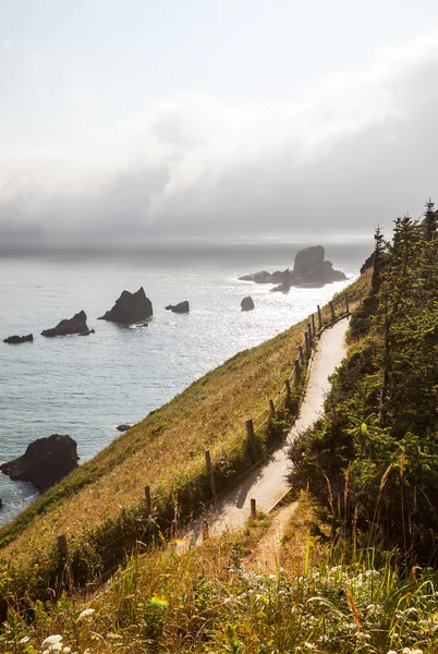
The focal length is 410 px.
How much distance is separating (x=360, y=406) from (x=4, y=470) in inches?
1914

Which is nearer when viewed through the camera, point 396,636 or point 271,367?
point 396,636

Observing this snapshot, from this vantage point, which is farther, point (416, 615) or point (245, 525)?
point (245, 525)

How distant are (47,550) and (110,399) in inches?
2223

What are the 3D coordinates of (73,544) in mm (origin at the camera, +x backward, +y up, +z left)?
(-13047, -6993, 4680)

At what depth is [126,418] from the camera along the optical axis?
59.9 m

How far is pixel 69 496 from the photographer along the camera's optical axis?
3020cm

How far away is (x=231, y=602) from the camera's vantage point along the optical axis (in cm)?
421

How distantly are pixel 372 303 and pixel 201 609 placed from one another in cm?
3145

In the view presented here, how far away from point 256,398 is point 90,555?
51.5 ft

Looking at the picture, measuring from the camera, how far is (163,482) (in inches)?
658

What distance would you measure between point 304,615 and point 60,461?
4911 cm

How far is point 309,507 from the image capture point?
12.6 meters

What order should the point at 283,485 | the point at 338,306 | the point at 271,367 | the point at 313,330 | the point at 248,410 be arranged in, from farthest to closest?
the point at 338,306 → the point at 313,330 → the point at 271,367 → the point at 248,410 → the point at 283,485

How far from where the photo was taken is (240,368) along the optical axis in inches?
1666

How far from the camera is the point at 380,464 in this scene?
7062 millimetres

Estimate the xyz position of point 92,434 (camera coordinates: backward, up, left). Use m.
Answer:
(-55.78, -14.76, 17.46)

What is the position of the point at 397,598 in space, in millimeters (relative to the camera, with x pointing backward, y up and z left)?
(-4293, -2878, -1886)

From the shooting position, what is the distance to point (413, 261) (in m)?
10.6

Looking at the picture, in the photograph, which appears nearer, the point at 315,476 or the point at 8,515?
the point at 315,476

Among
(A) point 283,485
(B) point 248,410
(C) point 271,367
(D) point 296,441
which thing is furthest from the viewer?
(C) point 271,367

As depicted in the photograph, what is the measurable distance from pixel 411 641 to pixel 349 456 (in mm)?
6541

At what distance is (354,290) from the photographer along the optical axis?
5106 centimetres
